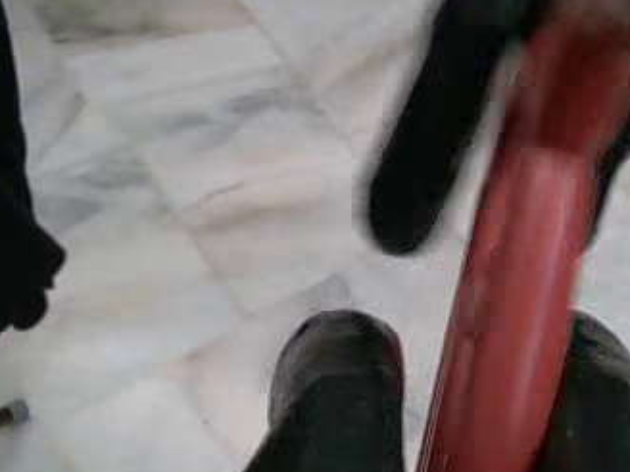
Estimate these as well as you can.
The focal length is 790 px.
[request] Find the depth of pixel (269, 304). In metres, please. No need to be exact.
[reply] 1.01m.
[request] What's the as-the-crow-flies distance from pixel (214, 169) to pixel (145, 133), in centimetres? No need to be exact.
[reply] Straight line: 13cm.
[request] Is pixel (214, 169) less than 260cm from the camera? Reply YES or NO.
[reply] YES
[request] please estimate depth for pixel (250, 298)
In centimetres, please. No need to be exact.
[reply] About 102cm.
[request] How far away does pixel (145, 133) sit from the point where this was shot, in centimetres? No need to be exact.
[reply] 119cm.
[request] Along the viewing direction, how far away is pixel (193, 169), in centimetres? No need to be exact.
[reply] About 114cm.
